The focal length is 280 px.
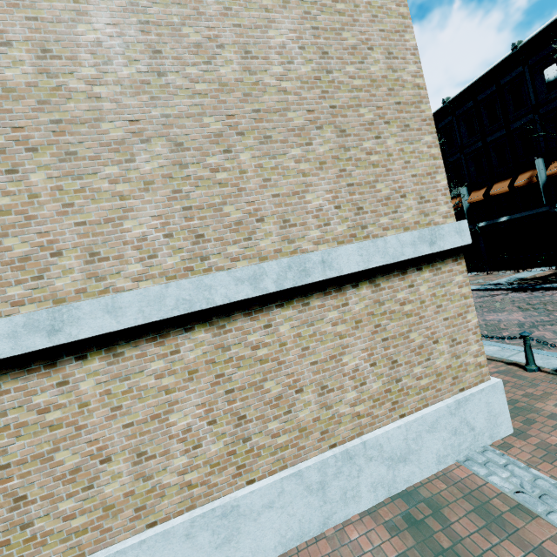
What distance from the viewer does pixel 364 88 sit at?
420 cm

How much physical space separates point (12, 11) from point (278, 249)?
388 centimetres

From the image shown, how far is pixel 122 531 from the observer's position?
305cm

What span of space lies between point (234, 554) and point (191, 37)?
20.7 feet

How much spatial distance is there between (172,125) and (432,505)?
5.82m

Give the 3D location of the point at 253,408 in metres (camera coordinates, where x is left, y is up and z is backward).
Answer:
(0.31, -1.64, -3.51)

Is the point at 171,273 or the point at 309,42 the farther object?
the point at 309,42

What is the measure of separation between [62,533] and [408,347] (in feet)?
15.4

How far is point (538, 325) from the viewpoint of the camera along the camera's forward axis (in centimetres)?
894

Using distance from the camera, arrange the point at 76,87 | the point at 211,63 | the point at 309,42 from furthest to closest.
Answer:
the point at 309,42 > the point at 211,63 > the point at 76,87

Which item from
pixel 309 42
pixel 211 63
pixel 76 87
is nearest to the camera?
pixel 76 87

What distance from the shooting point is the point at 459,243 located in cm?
442

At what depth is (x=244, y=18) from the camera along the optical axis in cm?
374

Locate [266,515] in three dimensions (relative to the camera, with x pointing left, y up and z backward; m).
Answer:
(0.14, -2.88, -3.38)

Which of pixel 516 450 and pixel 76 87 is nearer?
pixel 76 87

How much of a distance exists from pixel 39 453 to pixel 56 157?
10.3 ft

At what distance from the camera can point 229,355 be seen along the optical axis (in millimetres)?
3461

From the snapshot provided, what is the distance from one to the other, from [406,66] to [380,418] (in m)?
5.42

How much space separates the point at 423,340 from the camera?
4.26 metres

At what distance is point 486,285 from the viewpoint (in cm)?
1644

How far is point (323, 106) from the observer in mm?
3994

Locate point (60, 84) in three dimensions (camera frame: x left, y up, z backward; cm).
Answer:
(243, 216, -311)
